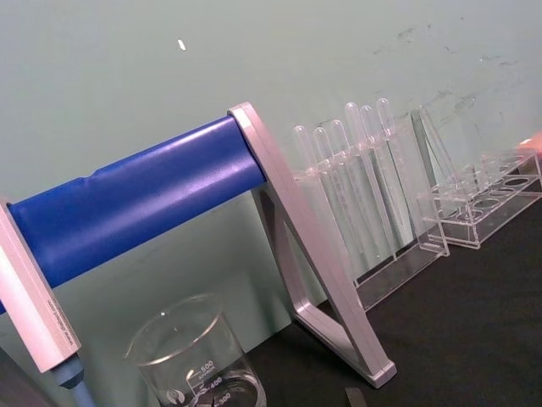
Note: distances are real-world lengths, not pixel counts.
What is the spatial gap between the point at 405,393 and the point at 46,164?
46.4 centimetres

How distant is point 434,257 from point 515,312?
14.6cm

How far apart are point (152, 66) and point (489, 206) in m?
0.569

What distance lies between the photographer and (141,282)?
0.430 meters

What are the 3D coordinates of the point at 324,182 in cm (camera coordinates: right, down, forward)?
(7.8, -2.3, 50.0)

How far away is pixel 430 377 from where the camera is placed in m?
0.331

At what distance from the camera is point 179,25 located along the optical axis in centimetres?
43.7

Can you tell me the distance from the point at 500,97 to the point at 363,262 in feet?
1.522

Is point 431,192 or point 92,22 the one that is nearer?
point 92,22

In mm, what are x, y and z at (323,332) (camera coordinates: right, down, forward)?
(62, 165, 408)

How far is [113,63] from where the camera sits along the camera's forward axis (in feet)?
1.346

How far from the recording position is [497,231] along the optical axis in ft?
1.627

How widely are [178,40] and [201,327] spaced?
0.358 meters

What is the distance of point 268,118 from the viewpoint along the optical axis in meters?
0.488

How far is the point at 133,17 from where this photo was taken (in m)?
0.415

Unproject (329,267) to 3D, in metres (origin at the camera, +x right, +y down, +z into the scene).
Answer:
(0.054, 0.066, 0.322)

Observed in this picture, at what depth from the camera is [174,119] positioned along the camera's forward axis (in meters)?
0.440

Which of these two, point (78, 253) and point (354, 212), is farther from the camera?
point (354, 212)

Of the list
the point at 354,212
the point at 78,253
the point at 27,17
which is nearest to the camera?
the point at 78,253

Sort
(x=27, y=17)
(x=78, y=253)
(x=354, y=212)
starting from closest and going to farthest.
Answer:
(x=78, y=253), (x=27, y=17), (x=354, y=212)

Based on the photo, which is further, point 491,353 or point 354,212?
point 354,212

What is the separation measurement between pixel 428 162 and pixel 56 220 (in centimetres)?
55.9

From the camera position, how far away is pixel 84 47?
1.305 ft
